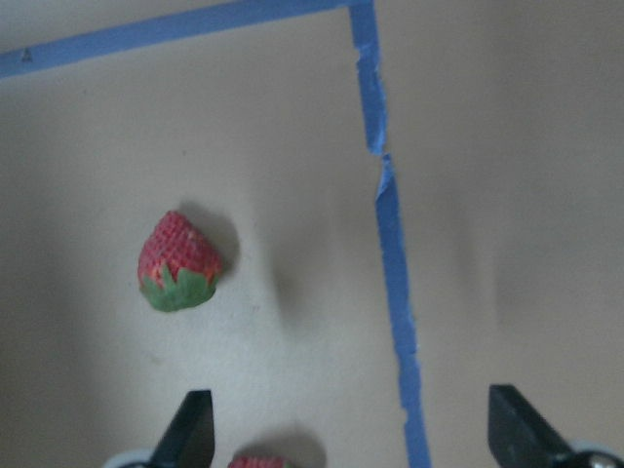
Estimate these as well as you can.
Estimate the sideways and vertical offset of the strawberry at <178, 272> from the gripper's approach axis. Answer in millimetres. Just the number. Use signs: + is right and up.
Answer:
(-62, 43)
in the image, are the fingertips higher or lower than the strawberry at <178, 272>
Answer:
lower
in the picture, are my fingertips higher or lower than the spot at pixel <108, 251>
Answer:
lower
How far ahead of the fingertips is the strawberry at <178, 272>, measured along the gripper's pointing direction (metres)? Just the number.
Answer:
0.010
